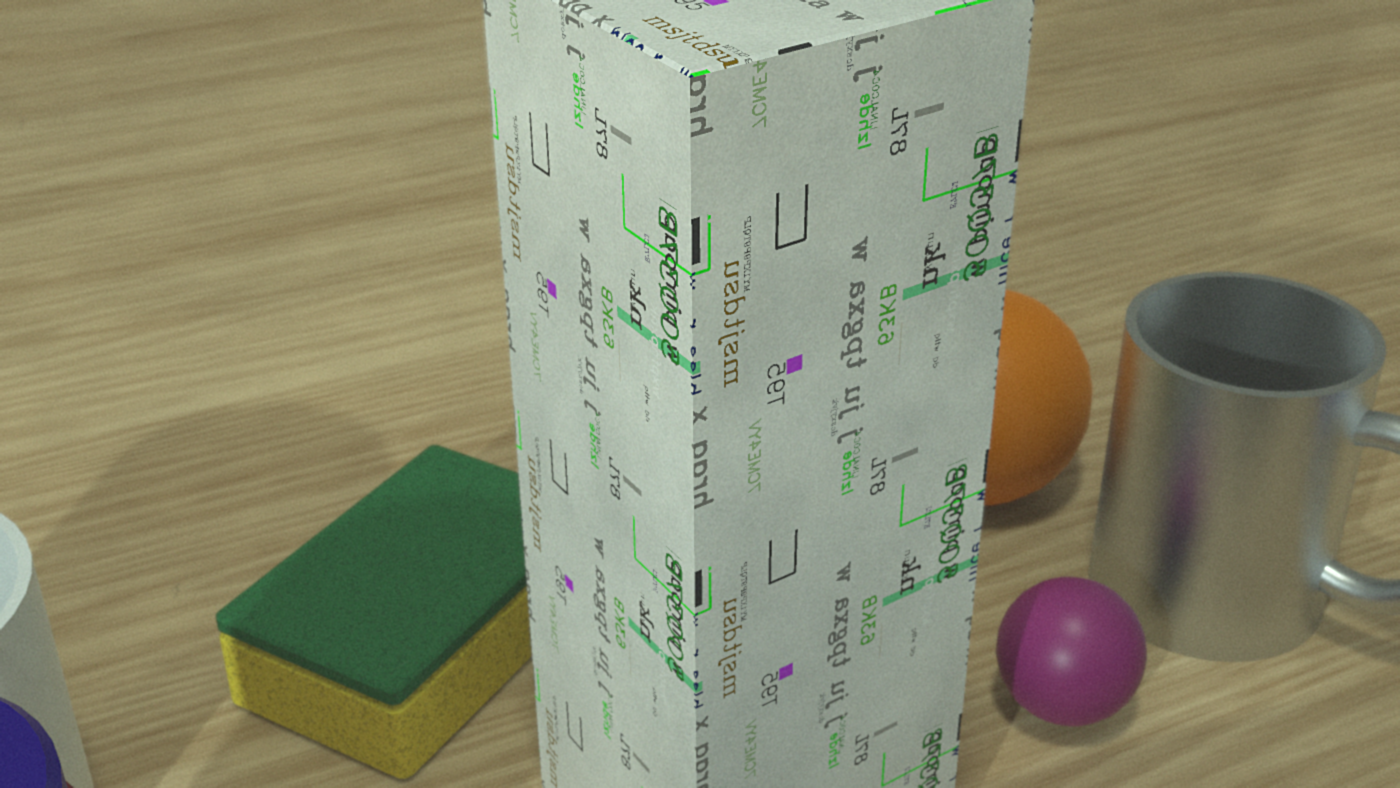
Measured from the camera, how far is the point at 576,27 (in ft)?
0.98

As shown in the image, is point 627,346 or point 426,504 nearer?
point 627,346

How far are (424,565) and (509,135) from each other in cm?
17.2

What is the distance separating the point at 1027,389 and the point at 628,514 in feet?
0.67

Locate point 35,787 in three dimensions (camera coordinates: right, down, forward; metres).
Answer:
(-0.107, 0.063, 0.275)

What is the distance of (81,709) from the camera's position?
18.57 inches

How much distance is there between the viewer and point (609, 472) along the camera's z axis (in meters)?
0.34

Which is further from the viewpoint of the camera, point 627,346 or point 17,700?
point 17,700

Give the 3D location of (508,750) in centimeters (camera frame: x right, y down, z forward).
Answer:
(-5.1, 9.5, 45.7)

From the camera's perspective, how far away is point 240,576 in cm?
52.1

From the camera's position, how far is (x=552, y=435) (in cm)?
36.4

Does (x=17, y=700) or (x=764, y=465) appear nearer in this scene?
(x=764, y=465)

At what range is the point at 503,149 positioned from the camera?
1.118 ft

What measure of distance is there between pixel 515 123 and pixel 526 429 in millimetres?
74

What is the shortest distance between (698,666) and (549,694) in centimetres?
8.5

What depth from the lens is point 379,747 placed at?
444 millimetres

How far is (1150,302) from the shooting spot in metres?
0.49

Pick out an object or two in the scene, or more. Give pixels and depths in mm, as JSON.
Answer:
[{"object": "ball", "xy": [1071, 651], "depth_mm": 441}]
